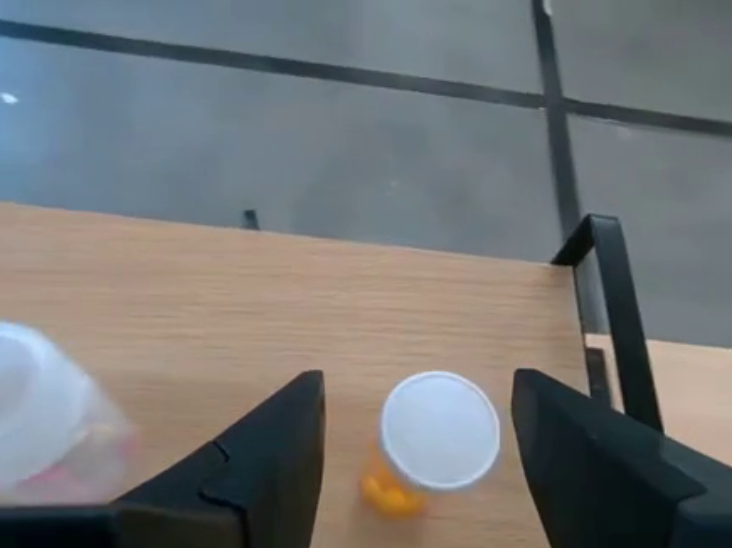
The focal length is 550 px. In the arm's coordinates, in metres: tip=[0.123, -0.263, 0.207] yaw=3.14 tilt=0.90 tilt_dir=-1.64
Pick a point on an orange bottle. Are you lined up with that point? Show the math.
Orange bottle: at (440, 436)
Going straight down, the gripper lands at: (421, 408)
Offset right in the picture ≈ 0.003 m
Offset up in the picture ≈ -0.006 m
Picture right, in the arm's axes = (cos(yaw), sin(yaw)) = (cos(3.14), sin(3.14)) = (-1.000, 0.002)
Picture up, in the arm's axes = (-sin(yaw), cos(yaw)) = (-0.002, -1.000)
Move = offset right * picture right + offset up * picture up = 0.003 * (-1.000, 0.002) + (-0.006) * (-0.002, -1.000) = (-0.003, 0.006) m
Target = tip + move = (0.123, -0.263) + (-0.003, 0.006) = (0.120, -0.257) m
Distance to move = sqrt((-0.003)^2 + 0.006^2) = 0.007 m
Lined up (within 0.02 m)? 0.007 < 0.02, so yes
